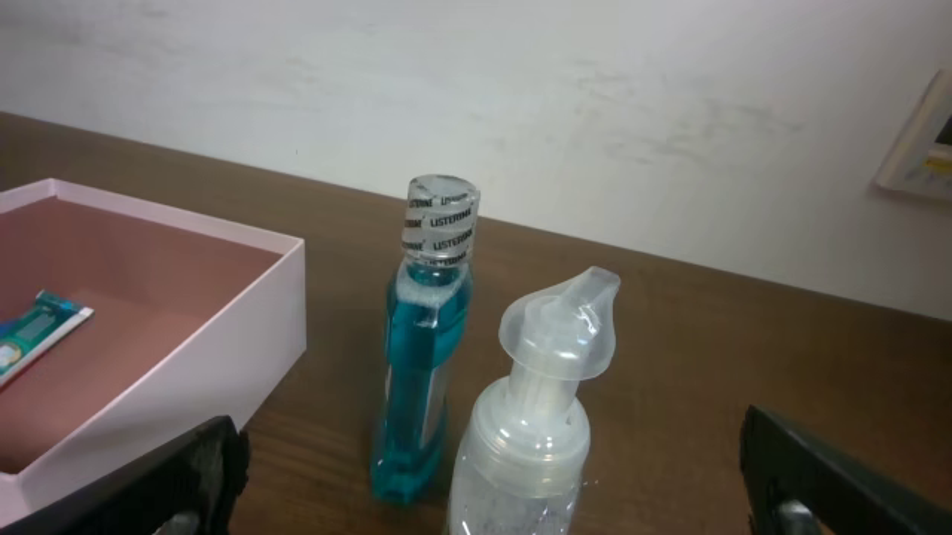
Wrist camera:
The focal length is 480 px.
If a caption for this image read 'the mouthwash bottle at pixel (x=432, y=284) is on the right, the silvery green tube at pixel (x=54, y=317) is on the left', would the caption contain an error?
no
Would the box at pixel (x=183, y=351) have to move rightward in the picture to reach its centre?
yes
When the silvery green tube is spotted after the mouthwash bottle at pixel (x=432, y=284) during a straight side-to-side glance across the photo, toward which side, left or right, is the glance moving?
left
